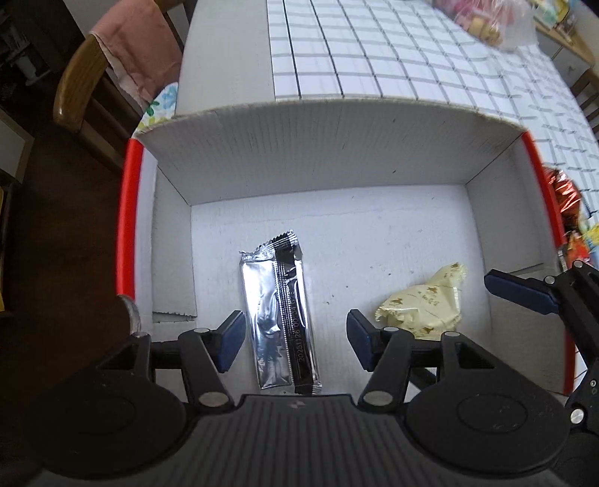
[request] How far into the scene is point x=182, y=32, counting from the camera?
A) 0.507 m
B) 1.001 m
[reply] A
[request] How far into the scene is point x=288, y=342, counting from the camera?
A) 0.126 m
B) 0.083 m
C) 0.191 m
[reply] C
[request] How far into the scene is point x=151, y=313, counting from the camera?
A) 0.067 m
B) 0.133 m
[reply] B
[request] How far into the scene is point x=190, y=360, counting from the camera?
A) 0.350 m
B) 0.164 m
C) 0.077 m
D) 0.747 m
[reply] C
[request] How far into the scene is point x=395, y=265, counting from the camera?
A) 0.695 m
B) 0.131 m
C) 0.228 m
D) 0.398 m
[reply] C
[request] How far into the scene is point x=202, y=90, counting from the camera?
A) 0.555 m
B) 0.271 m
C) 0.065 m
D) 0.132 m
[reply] B
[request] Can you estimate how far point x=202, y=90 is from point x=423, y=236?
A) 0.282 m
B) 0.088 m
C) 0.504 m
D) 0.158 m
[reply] A
